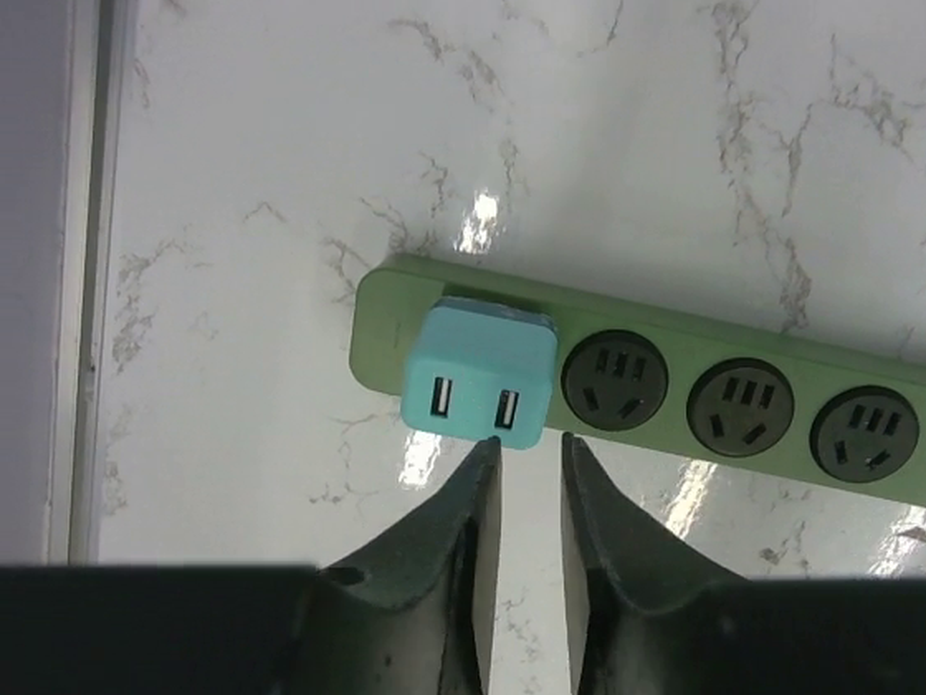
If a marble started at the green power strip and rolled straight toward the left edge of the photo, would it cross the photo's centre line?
yes
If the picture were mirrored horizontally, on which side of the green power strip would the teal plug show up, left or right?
right
